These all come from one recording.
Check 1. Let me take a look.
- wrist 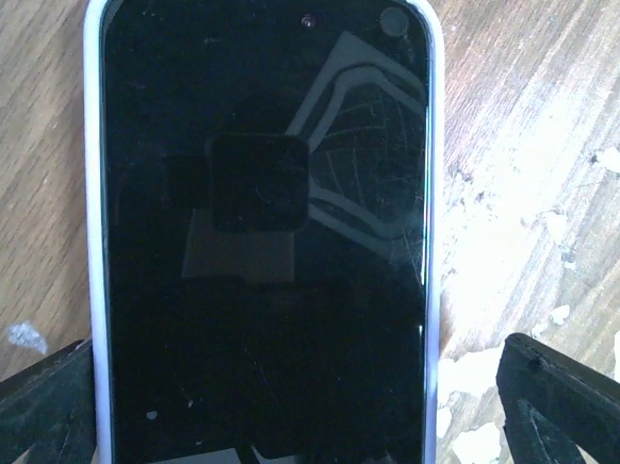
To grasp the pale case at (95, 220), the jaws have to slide left.
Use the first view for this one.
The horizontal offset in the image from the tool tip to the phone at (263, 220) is 9 mm left.
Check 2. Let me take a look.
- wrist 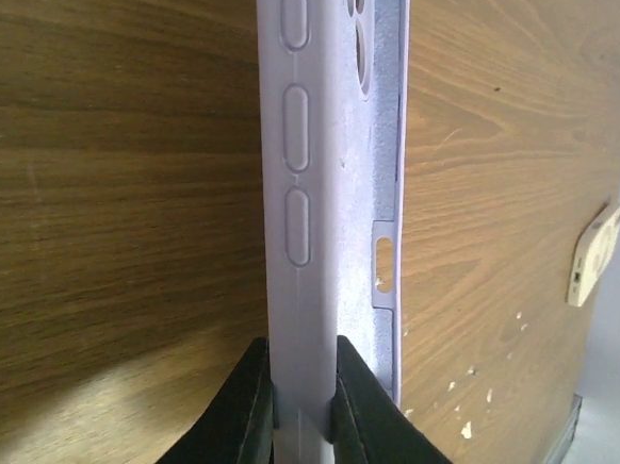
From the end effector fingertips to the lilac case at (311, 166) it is 54 mm.
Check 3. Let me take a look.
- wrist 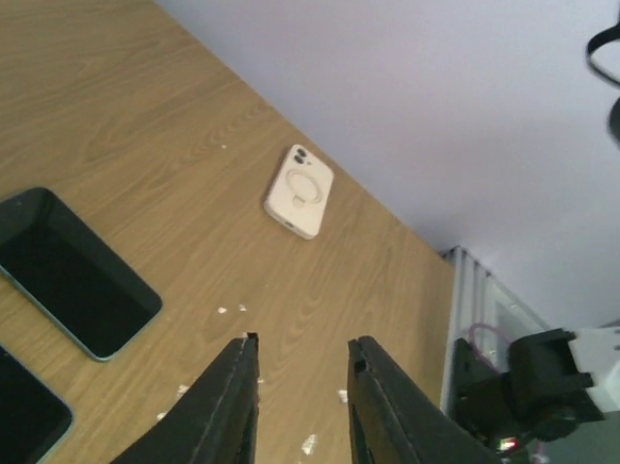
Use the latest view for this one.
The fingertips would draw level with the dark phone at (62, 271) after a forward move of 194 mm.
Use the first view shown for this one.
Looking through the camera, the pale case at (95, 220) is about 89 mm away.
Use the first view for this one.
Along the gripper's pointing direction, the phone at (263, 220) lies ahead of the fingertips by 15 mm.
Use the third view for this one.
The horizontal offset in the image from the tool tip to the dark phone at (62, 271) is 181 mm left.
